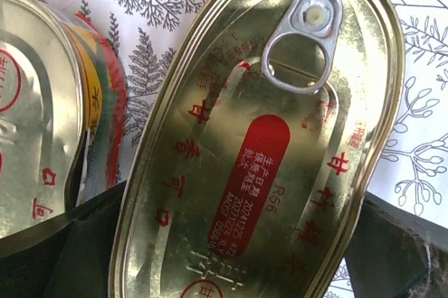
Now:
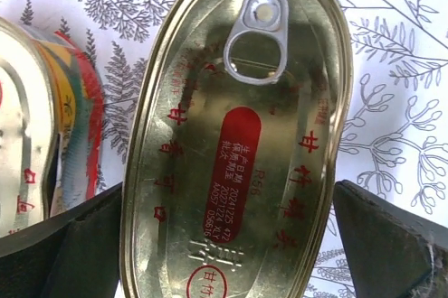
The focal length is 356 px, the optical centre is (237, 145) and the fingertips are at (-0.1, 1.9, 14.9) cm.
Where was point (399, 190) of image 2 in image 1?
[438, 201]
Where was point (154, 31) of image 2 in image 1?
[186, 19]
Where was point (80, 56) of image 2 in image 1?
[102, 42]
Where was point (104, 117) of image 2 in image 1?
[126, 111]
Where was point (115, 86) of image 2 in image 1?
[139, 77]
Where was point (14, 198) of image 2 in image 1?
[30, 201]
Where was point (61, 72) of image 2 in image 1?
[90, 61]
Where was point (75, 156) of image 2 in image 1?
[97, 155]
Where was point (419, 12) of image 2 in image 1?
out of view
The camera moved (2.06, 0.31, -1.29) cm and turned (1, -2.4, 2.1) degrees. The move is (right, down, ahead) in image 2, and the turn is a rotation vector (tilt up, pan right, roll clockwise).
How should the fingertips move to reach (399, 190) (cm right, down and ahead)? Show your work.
In image 1: (438, 201)
Lens distortion: small
Without the rotation = (438, 201) rotated by (-1, 2.4, -2.1) degrees = (461, 201)
Shift in x = 461 - 399 = 62 px
Pixels from centre = 461 - 237 = 224 px
Depth = (focal length × move right - pixels from centre × move ahead) / shift = (356 × 2.06 - 224 × (-1.29)) / 62 = (733.36 - (-288.96)) / 62 = 1022.32 / 62 = 16.5 cm
Right of the camera = (x - centre x) × depth / focal length = (399 - 237) × 16.5 / 356 = 7.5 cm
Down from the camera = (y - centre y) × depth / focal length = (190 - 145) × 16.5 / 356 = 2.1 cm
Offset = (right, down, depth) - fingertips = (7.5, 2.1, 16.5) - (-0.1, 1.9, 14.9) = (7.6, 0.2, 1.6) cm
Between the fingers? no
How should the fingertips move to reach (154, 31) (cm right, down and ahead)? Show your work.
In image 1: (186, 19)
Lens distortion: small
Without the rotation = (186, 19) rotated by (-1, 2.4, -2.1) degrees = (197, 28)
Shift in x = 197 - 154 = 43 px
Pixels from centre = 197 - 237 = -40 px
Depth = (focal length × move right - pixels from centre × move ahead) / shift = (356 × 2.06 - (-40) × (-1.29)) / 43 = (733.36 - 51.6) / 43 = 681.76 / 43 = 15.9 cm
Right of the camera = (x - centre x) × depth / focal length = (154 - 237) × 15.9 / 356 = -3.7 cm
Down from the camera = (y - centre y) × depth / focal length = (31 - 145) × 15.9 / 356 = -5.1 cm
Offset = (right, down, depth) - fingertips = (-3.7, -5.1, 15.9) - (-0.1, 1.9, 14.9) = (-3.6, -7.0, 1.0) cm
Between the fingers? no
